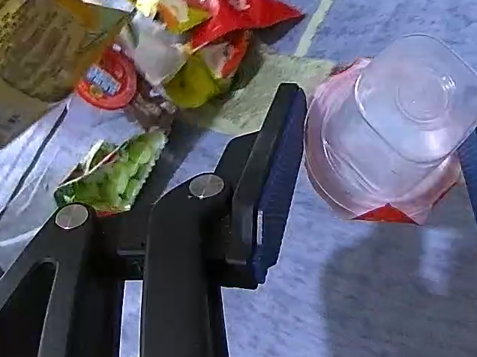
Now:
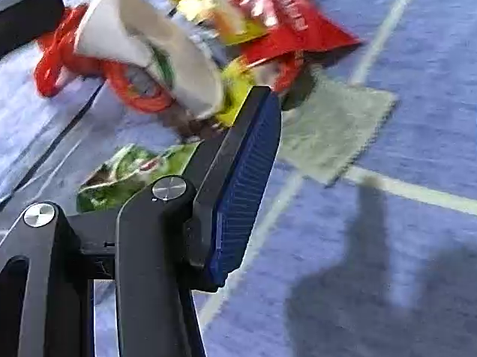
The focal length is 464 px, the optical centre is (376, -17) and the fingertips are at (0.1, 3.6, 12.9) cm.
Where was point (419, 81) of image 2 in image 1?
[361, 46]
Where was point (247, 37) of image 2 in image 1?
[191, 23]
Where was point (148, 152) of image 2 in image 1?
[114, 146]
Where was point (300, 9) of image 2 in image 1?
out of view
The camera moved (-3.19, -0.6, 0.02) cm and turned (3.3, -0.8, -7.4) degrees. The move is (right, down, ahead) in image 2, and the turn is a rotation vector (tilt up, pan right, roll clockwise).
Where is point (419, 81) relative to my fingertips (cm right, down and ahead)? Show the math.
In image 1: (361, 46)
Lens distortion: small
With the camera's turn undone = (361, 46) rotated by (-3.3, 0.8, 7.4) degrees = (358, 71)
Parallax in x = 358 − 419 = -61 px
Pixels from centre = 358 − 376 = -18 px
Depth = (focal length × move right − pixels from centre × move ahead) ÷ parallax = (464 × (-3.19) − (-18) × 0.02) ÷ (-61) = (-1480.16 − (-0.36)) ÷ (-61) = -1479.8 ÷ (-61) = 24.3 cm
Right of the camera = (x − centre x) × depth ÷ focal length = (419 − 376) × 24.3 ÷ 464 = 2.3 cm
Down from the camera = (y − centre y) × depth ÷ focal length = (81 − (-17)) × 24.3 ÷ 464 = 5.1 cm
Offset = (right, down, depth) − fingertips = (2.3, 5.1, 24.3) − (0.1, 3.6, 12.9) = (2.2, 1.5, 11.4) cm
If I closed now, would that point be between the fingertips? no
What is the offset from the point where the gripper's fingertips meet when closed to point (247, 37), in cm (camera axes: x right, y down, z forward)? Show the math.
In image 1: (191, 23)
Lens distortion: too large to triangulate
Depth by eye ≈ 24.1 cm
Right of the camera ≈ -6.9 cm
Down from the camera ≈ 2.9 cm
Offset = (right, down, depth) − fingertips = (-6.9, 2.9, 24.1) − (0.1, 3.6, 12.9) = (-7.0, -0.7, 11.2) cm
If I closed now, would that point be between the fingertips? no
